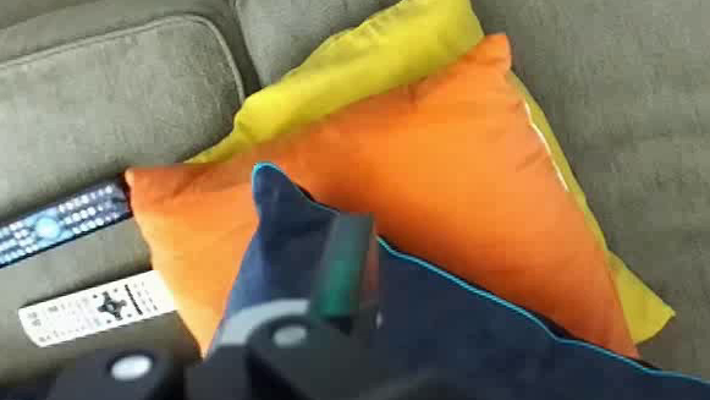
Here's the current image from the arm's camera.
the spot at (392, 148)-to-spot at (80, 80) depth gap (cm) ... 23.8
nearer to lens (the spot at (270, 99) / the spot at (121, 140)) ... spot at (270, 99)
the spot at (121, 140)–the spot at (270, 99) distance (cm) ... 22.0
distance camera to the spot at (615, 42) (cm) ... 79.1
nearer of the spot at (438, 302) and the spot at (402, 64) ... spot at (438, 302)
spatial distance the spot at (392, 148) to the spot at (80, 80) (cm) ... 39.9
